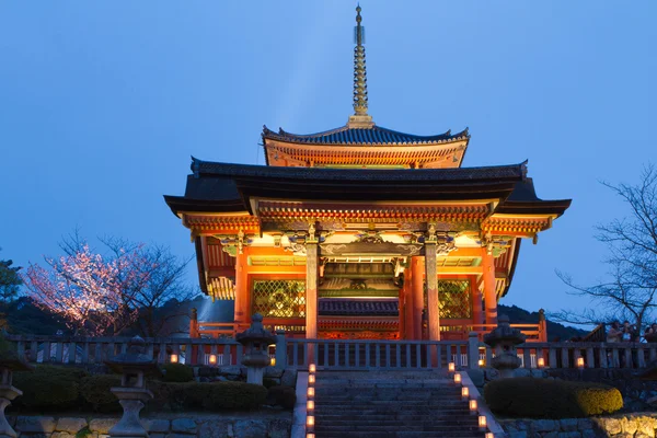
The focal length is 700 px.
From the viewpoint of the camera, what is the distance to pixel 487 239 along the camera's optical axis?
80.3ft

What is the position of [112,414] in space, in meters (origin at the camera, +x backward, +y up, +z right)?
(-15.07, -4.23, -4.67)

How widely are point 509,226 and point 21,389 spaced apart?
16268mm

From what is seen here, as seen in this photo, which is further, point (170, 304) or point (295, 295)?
point (170, 304)

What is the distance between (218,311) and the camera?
65.2m

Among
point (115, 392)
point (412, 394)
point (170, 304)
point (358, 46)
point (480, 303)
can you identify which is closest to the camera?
point (115, 392)

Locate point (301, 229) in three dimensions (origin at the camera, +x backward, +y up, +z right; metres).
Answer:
(-22.80, -0.34, -0.88)

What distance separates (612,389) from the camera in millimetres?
15672

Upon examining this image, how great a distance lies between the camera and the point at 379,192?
2223 cm

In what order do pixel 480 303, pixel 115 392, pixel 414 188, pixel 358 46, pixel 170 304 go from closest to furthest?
1. pixel 115 392
2. pixel 414 188
3. pixel 480 303
4. pixel 358 46
5. pixel 170 304

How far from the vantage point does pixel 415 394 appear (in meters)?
16.3

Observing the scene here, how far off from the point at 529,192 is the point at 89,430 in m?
17.7

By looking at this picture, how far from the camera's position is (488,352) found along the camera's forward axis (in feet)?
62.7

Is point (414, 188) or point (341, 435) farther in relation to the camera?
point (414, 188)

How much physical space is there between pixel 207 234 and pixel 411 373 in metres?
9.88

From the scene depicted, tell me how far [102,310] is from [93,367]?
13.0 m

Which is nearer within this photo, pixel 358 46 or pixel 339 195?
pixel 339 195

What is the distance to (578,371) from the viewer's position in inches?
711

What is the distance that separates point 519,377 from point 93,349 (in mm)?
11720

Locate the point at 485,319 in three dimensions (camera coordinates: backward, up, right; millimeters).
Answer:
(-26438, -3799, 5959)

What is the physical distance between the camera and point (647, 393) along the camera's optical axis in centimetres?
1755

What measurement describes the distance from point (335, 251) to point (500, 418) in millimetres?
9529

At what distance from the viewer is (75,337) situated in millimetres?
18047
